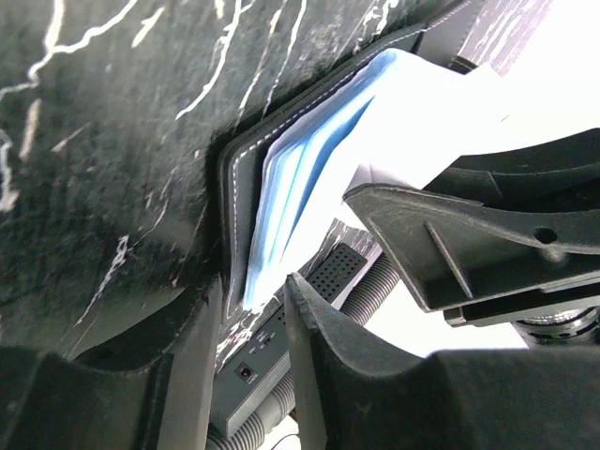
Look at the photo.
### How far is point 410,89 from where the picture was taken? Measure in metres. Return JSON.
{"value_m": 0.14}

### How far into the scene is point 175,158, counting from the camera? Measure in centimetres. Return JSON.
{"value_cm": 9}

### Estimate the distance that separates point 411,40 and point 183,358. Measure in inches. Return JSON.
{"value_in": 5}

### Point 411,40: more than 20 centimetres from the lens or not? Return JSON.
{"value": false}

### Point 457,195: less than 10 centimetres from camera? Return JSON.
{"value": false}

